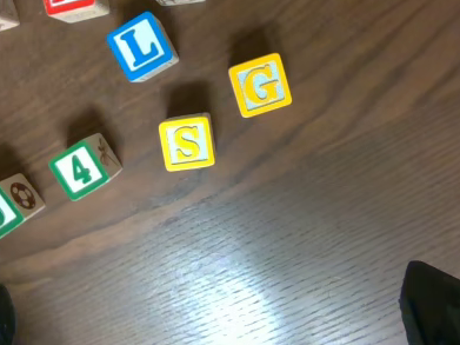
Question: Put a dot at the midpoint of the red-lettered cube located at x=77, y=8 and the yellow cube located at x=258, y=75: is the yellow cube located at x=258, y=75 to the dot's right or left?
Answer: right

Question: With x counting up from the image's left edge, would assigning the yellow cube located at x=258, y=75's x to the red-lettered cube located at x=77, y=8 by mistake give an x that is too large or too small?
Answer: too large

